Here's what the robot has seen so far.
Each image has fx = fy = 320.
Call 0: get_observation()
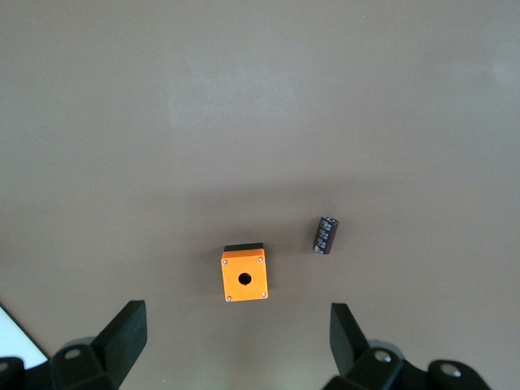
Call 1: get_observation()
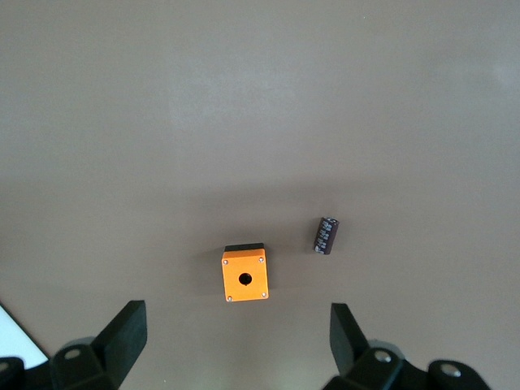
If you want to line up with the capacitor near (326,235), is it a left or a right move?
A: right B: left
A: right
